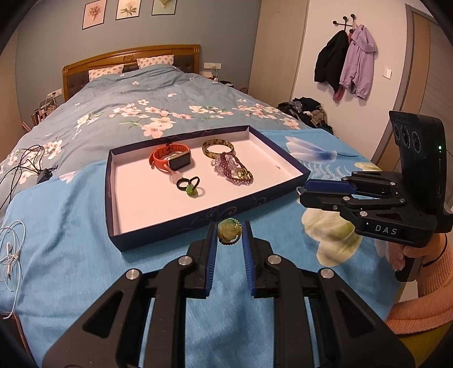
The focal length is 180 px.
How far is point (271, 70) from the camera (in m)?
1.948
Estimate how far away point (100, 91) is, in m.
1.059
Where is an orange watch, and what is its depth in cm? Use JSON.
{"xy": [173, 162], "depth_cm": 26.2}
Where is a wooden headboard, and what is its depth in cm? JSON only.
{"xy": [129, 55], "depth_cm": 136.5}
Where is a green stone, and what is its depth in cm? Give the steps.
Pixel: (228, 230)
Opposite edges: (229, 218), (229, 241)
Size in pixels = 241 - 218 = 23 px
Actual size: about 1.6 cm
Distance = focal length * actual size / size in pixels = 180 * 1.6 / 23 = 12.5 cm
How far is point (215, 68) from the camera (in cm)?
205.3
